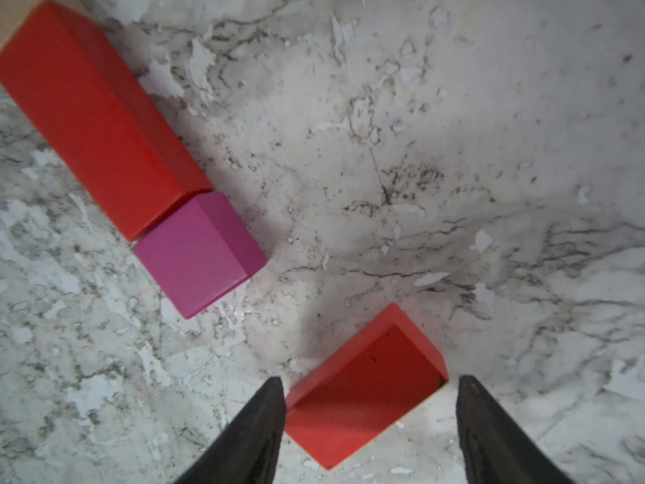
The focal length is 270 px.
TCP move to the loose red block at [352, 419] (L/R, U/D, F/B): 0.5 centimeters left, 1.2 centimeters down, 0.1 centimeters back
